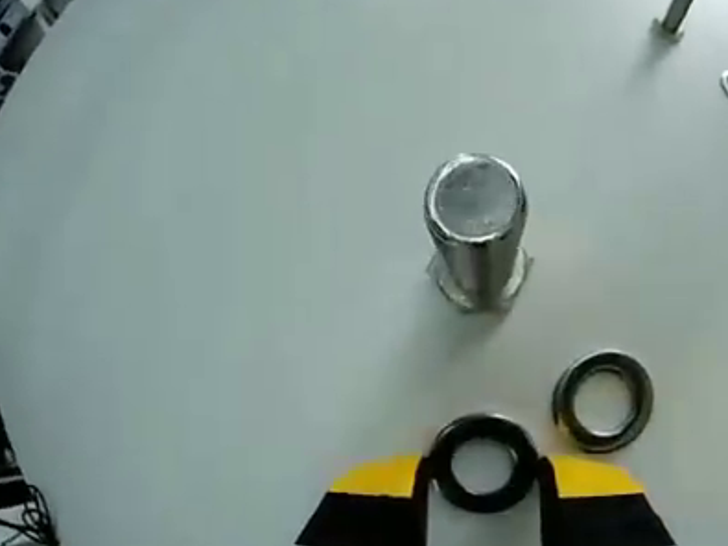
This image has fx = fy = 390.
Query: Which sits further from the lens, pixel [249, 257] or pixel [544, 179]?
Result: pixel [249, 257]
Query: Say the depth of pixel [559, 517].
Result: 61 millimetres
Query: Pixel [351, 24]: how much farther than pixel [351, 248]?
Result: 28 millimetres
